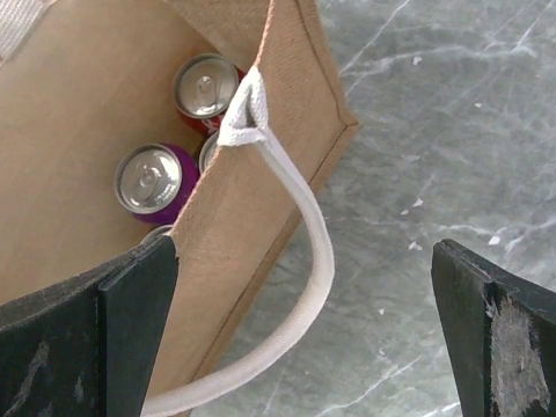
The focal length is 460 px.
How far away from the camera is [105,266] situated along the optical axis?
118 millimetres

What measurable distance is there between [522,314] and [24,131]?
325mm

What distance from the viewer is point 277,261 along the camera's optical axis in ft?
1.431

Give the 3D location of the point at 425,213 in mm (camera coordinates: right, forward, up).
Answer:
(140, 422, -5)

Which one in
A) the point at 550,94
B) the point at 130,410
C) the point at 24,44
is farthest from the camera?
the point at 550,94

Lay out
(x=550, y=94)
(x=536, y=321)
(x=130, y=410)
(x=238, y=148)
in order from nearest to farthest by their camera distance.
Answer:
(x=536, y=321), (x=130, y=410), (x=238, y=148), (x=550, y=94)

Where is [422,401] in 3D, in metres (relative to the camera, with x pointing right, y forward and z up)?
(0.128, 0.397, -0.171)

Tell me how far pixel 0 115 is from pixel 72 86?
4.7 cm

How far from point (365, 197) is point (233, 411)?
233 mm

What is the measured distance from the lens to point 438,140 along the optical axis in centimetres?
43.0

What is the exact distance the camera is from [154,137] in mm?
414

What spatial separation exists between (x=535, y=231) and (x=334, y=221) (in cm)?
18.8

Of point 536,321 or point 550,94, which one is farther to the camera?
point 550,94

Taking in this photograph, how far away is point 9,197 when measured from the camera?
334 mm

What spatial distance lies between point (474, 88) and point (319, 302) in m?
0.284

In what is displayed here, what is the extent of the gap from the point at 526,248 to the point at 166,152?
1.069ft

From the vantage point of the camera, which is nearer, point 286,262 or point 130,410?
point 130,410

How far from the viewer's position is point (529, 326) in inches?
3.07

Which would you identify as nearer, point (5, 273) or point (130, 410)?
point (130, 410)

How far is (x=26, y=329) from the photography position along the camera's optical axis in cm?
7.9

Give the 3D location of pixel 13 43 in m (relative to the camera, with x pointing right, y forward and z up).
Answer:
(-0.152, 0.271, 0.095)

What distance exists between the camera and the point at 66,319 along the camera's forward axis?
89mm

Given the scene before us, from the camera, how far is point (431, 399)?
39.6 centimetres
